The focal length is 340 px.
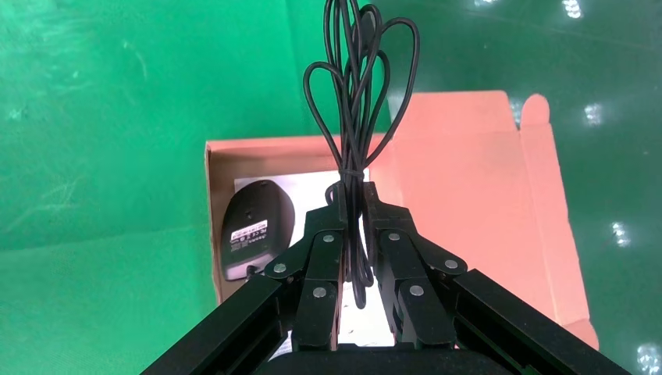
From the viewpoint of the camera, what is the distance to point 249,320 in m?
0.08

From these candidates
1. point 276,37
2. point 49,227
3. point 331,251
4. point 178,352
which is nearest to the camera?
point 178,352

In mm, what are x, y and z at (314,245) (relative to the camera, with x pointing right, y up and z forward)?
(-6, -18, 111)

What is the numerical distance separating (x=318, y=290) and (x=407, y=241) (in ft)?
0.12

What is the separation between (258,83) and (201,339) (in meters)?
0.33

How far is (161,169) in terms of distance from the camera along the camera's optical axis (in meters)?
0.32

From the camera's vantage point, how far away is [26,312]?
0.861ft

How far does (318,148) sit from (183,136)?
0.13m

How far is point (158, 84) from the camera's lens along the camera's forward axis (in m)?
0.33

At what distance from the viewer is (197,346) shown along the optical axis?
0.07 m

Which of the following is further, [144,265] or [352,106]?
[144,265]

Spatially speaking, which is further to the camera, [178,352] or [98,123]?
[98,123]

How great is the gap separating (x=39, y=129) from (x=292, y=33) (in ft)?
0.86

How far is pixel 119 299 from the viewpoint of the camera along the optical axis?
0.29 metres

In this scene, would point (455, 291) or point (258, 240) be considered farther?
point (258, 240)

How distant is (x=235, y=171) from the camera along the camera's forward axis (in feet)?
1.08

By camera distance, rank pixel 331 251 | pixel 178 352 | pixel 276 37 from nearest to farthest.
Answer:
pixel 178 352
pixel 331 251
pixel 276 37

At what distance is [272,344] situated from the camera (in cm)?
9.3

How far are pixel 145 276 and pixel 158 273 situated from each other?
0.01m

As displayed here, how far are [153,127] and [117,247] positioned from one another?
113mm

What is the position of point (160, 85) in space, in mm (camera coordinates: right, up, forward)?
(-168, 103, 328)

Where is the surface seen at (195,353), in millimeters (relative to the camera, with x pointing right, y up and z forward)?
(-29, -35, 72)

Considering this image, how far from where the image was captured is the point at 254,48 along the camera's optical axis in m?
0.37
